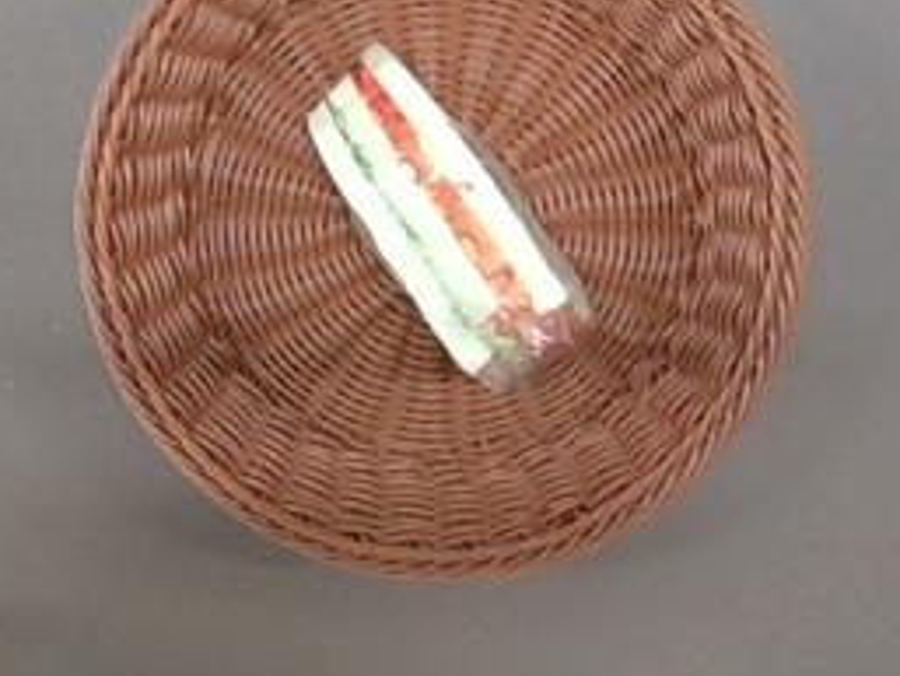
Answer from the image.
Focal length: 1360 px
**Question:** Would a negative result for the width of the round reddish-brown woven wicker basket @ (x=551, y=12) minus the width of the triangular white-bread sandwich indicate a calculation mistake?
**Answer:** yes

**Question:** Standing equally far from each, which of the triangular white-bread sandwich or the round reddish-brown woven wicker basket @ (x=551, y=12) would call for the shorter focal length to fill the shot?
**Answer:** the round reddish-brown woven wicker basket

